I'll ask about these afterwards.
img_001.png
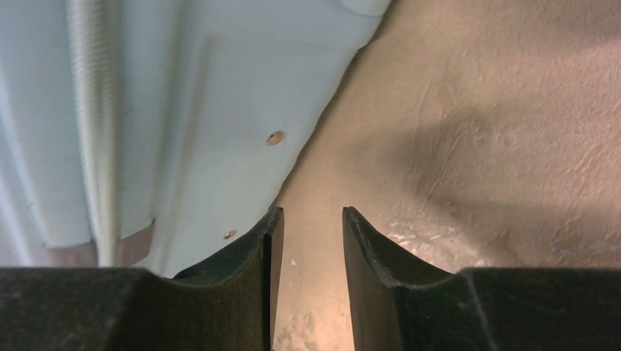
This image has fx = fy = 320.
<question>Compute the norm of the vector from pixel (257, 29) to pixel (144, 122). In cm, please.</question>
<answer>5.5 centimeters</answer>
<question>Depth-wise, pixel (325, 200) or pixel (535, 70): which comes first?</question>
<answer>pixel (535, 70)</answer>
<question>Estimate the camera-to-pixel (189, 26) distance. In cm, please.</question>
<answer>10.4 centimeters</answer>
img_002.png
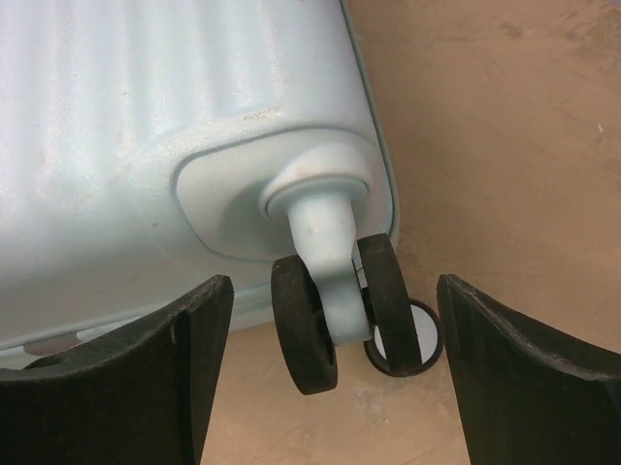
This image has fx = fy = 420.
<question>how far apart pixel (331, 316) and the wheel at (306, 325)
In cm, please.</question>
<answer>1.2 centimeters</answer>
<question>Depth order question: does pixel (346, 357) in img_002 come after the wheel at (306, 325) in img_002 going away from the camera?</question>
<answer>yep</answer>
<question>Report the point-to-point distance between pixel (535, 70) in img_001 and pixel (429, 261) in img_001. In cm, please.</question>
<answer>9.3 centimeters</answer>
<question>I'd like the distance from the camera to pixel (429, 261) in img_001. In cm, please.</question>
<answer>15.6 centimeters</answer>
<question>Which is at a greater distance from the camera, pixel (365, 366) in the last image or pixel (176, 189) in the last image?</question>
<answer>pixel (365, 366) in the last image</answer>
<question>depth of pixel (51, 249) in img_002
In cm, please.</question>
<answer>16.4 centimeters</answer>
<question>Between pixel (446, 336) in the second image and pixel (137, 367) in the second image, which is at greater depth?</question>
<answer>pixel (446, 336) in the second image</answer>
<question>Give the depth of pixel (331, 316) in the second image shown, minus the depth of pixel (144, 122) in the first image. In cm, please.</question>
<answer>3.4 centimeters</answer>
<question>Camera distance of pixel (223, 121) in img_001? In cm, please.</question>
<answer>14.2 centimeters</answer>
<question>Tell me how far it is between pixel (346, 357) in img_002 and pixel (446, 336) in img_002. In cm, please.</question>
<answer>21.9 centimeters</answer>
